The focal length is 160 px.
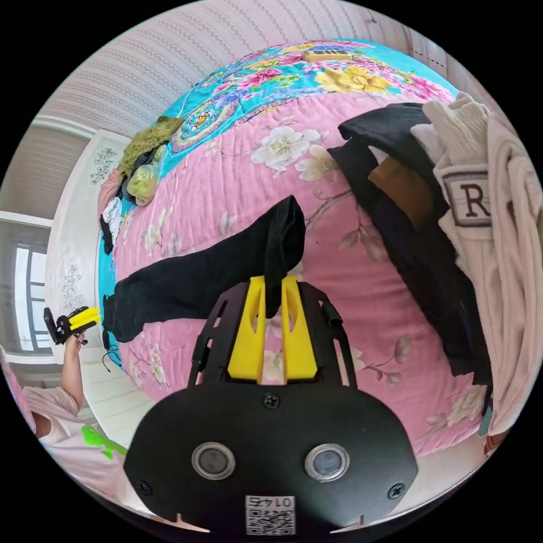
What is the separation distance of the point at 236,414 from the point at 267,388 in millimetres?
14

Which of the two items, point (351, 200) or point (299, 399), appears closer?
point (299, 399)

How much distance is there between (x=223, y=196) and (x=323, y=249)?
0.220 m

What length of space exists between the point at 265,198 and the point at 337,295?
0.190 meters

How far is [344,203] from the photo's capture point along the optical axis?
197mm

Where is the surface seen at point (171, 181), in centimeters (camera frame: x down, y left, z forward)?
(-29.3, 30.5, 38.7)

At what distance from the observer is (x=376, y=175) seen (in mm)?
126

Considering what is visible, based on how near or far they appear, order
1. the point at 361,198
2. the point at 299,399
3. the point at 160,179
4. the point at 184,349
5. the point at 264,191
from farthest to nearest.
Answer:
the point at 160,179, the point at 184,349, the point at 264,191, the point at 361,198, the point at 299,399

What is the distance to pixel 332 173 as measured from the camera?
0.662 ft

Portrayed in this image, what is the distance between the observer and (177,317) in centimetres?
33.6

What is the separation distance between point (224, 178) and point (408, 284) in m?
0.371

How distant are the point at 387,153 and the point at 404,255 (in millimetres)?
118

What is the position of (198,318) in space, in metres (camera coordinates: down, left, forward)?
(0.089, 0.148, 0.307)

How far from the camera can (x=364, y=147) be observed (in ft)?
0.451

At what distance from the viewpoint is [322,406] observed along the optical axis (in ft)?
0.135

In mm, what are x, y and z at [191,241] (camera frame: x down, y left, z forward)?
(-77, 175, 327)

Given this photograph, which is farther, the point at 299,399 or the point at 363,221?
the point at 363,221

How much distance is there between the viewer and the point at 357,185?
172mm

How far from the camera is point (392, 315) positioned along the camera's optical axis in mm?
169

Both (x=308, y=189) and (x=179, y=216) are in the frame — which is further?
(x=179, y=216)

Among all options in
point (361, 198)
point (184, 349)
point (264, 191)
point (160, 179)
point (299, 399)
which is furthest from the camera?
point (160, 179)

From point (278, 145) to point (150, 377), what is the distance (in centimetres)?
78.1

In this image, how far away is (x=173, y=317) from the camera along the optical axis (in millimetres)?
340
